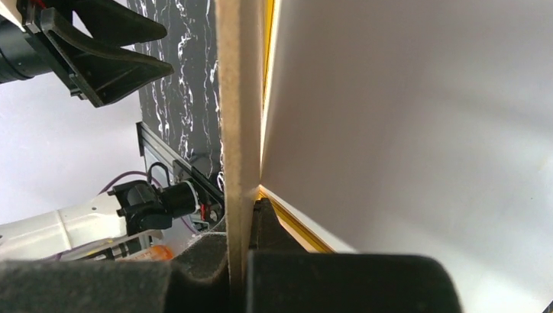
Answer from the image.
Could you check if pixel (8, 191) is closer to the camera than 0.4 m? no
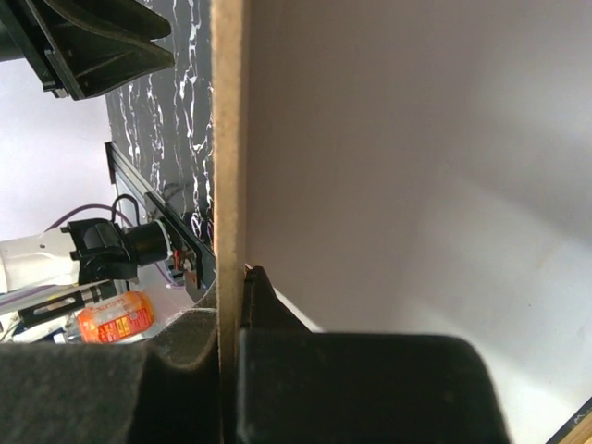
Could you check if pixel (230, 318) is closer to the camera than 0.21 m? yes
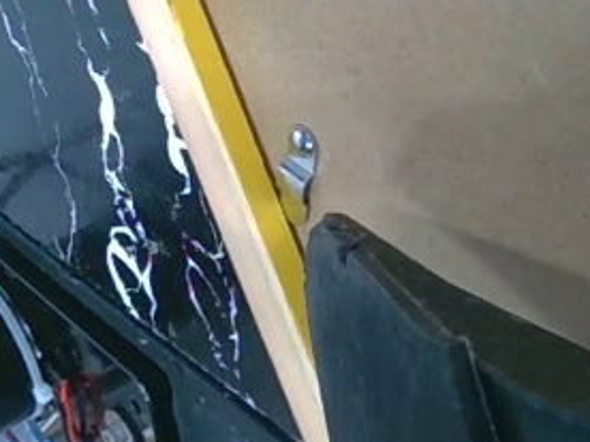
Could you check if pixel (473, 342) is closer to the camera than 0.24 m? yes
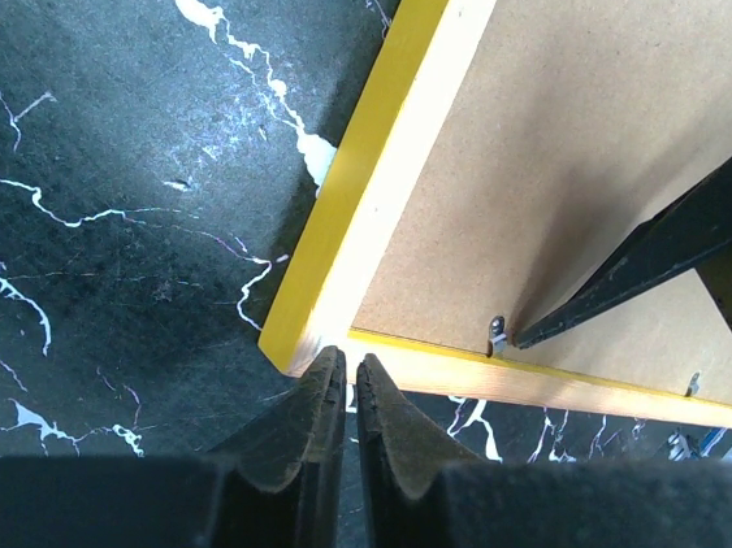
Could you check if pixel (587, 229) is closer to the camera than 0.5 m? yes
